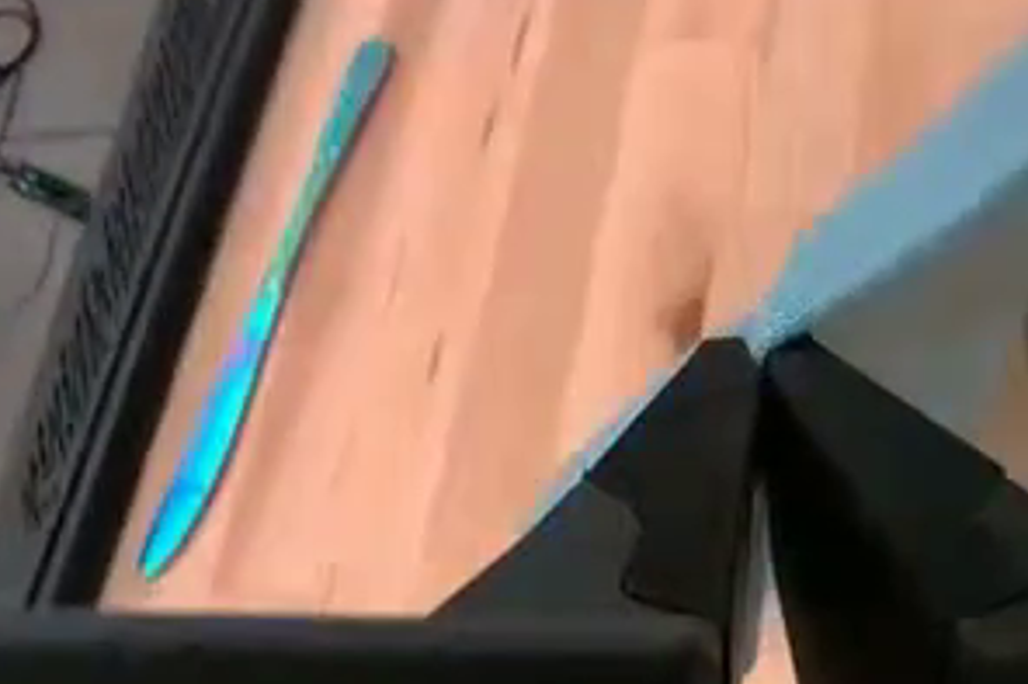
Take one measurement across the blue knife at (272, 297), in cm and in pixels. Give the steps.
Physical size ≈ 22.5 cm
Endpoints: (153, 576), (382, 44)
Size in the image = √((382 - 153)² + (576 - 44)²) = 579 px
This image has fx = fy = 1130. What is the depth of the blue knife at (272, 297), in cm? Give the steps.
Distance = focal length · physical size / size in the image = 1130 · 22.5 / 579 = 43.9 cm
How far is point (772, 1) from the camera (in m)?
0.40
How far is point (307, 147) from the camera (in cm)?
47.4
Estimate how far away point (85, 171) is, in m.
1.93
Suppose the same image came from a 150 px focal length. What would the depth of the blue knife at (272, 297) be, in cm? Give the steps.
Distance = focal length · physical size / size in the image = 150 · 22.5 / 579 = 5.8 cm
